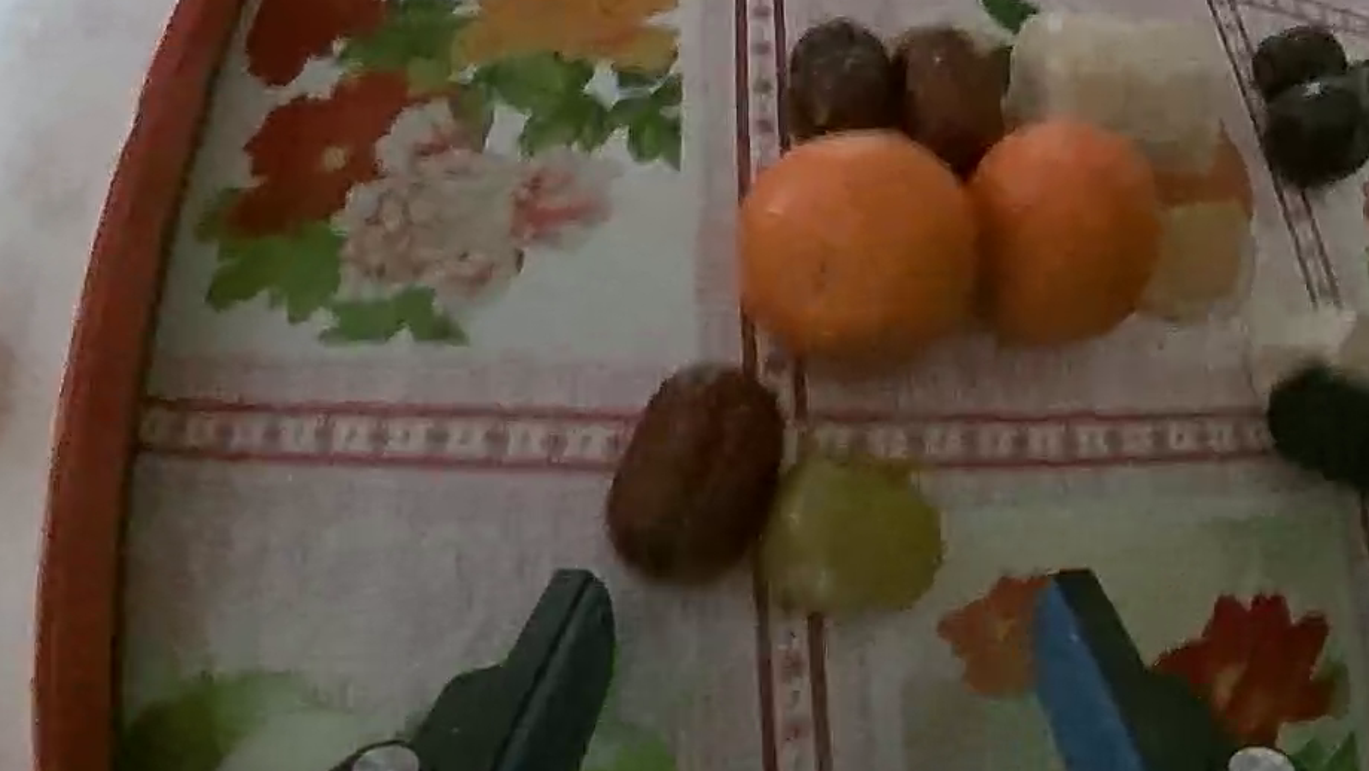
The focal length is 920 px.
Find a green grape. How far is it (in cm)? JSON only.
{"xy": [853, 532], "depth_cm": 11.8}
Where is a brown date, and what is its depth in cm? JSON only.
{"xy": [704, 451], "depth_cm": 11.9}
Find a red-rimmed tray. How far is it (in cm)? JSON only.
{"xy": [93, 417], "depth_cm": 9.6}
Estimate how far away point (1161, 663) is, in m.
0.139
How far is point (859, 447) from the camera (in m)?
0.143
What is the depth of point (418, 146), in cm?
14.8
